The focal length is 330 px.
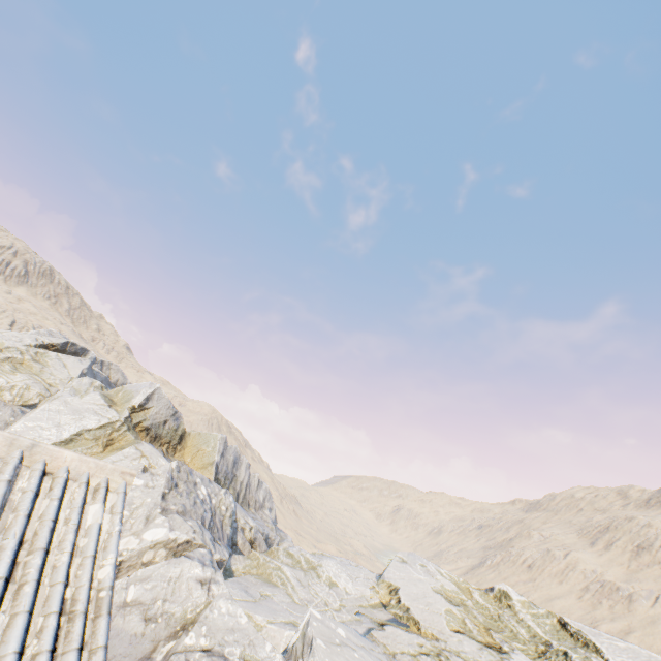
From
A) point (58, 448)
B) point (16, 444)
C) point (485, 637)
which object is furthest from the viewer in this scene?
point (485, 637)

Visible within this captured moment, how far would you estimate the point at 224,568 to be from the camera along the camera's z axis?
53.8 ft

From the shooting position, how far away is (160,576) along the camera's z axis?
34.6ft

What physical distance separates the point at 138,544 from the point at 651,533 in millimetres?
90226

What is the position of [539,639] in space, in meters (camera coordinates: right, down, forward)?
(7.89, 11.66, 12.46)

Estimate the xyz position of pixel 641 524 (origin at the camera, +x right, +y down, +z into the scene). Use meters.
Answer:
(63.54, 39.51, 67.44)

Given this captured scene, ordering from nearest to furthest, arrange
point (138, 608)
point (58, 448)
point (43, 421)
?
1. point (58, 448)
2. point (138, 608)
3. point (43, 421)

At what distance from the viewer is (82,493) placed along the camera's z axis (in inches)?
112

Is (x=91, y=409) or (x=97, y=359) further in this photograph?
(x=97, y=359)

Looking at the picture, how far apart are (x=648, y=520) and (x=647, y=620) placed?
38.5 metres

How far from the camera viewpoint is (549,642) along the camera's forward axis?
12266 mm

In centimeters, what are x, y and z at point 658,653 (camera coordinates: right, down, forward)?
(3544, 3488, 3572)

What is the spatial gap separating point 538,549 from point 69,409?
3278 inches

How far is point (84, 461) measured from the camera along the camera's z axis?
3.00 meters

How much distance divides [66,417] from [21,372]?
8.66 m

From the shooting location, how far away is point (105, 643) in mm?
2330

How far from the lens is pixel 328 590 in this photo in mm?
15031

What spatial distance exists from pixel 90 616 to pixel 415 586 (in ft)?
56.8

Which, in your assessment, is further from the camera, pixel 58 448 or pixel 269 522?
pixel 269 522

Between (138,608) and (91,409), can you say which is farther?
(91,409)

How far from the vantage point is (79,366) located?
1115 inches

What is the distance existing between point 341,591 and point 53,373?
2606cm

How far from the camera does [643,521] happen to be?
224 feet
